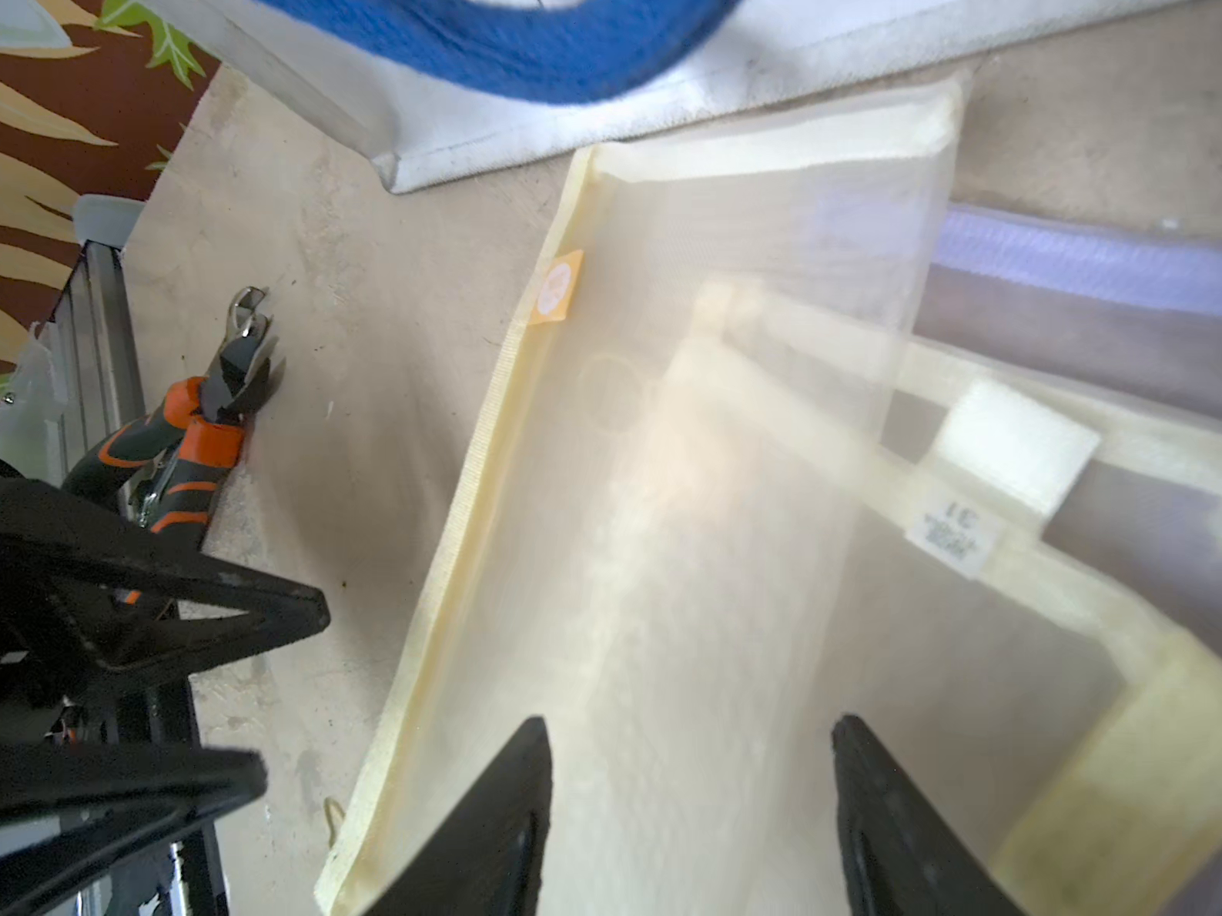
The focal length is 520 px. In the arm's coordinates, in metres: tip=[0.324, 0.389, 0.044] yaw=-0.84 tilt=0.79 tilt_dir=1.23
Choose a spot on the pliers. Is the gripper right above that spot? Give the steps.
Pliers: pixel (186, 439)
Where the gripper would land: (751, 707)
Error right in the image ≈ -0.269 m
Error up in the image ≈ 0.083 m
Image right, in the arm's axes = (cos(yaw), sin(yaw)) = (cos(-0.84), sin(-0.84)) = (0.667, -0.745)
Image up, in the arm's axes = (-sin(yaw), cos(yaw)) = (0.745, 0.667)
Move = error right × image right + error up × image up = -0.269 × (0.667, -0.745) + 0.083 × (0.745, 0.667) = (-0.118, 0.256) m
Target = tip + move = (0.324, 0.389) + (-0.118, 0.256) = (0.206, 0.645) m
Distance to move = √((-0.118)² + 0.256²) = 0.282 m
Lined up (within 0.02 m)? 0.282 ≥ 0.02, so no
